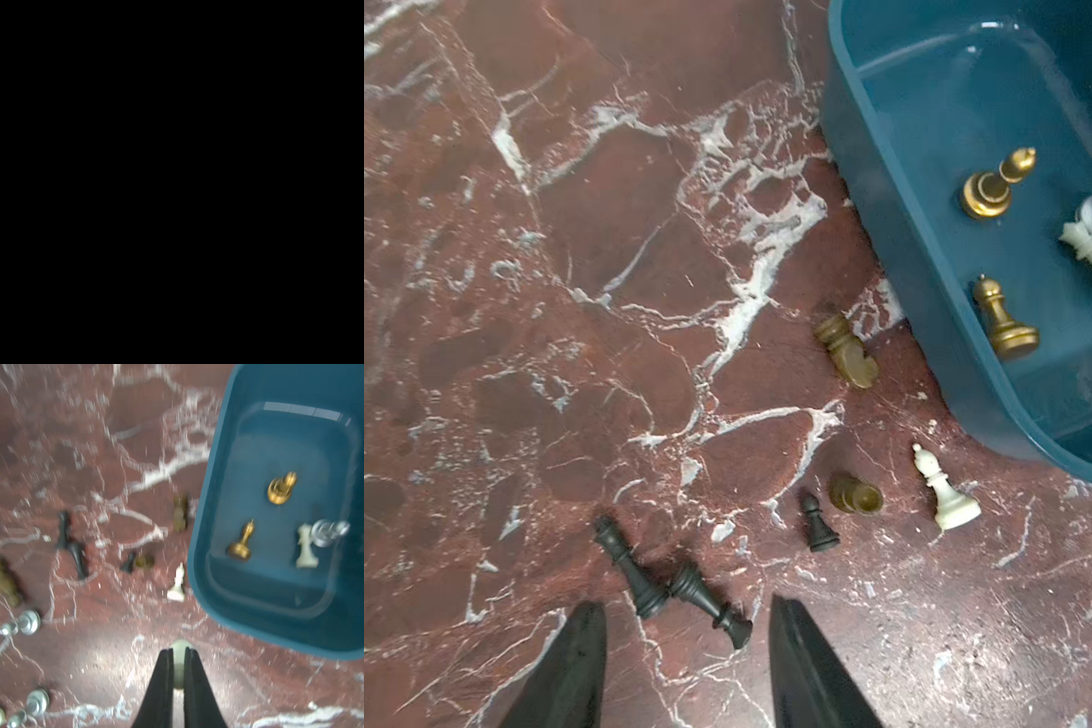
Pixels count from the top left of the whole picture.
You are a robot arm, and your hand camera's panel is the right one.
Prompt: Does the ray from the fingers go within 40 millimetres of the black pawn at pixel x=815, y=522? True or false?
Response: False

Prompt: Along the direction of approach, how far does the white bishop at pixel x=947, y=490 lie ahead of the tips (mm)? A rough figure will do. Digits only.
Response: 108

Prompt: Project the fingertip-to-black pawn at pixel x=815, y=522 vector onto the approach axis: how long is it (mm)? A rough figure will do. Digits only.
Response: 102

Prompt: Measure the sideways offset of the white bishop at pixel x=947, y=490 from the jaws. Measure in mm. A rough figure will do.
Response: 125 right

